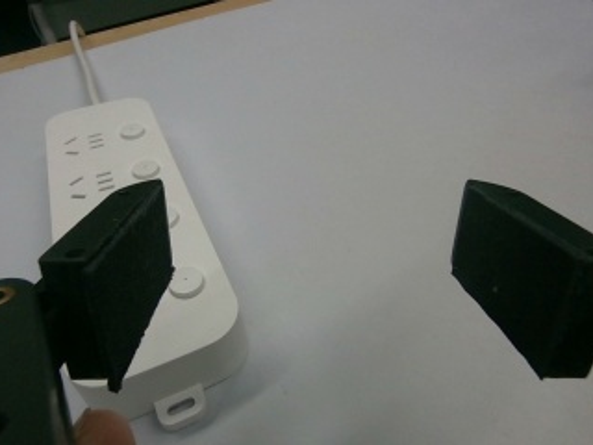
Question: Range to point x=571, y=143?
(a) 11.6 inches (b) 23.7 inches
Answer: a

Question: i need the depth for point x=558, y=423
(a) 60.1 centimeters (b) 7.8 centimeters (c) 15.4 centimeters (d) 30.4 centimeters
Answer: c

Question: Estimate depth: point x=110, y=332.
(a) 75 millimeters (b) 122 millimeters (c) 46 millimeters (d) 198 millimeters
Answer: a

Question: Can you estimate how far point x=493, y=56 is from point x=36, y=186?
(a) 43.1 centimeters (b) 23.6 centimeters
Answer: a

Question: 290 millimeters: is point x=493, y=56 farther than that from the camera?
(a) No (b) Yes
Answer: b

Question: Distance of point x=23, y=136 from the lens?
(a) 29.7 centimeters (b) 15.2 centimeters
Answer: a

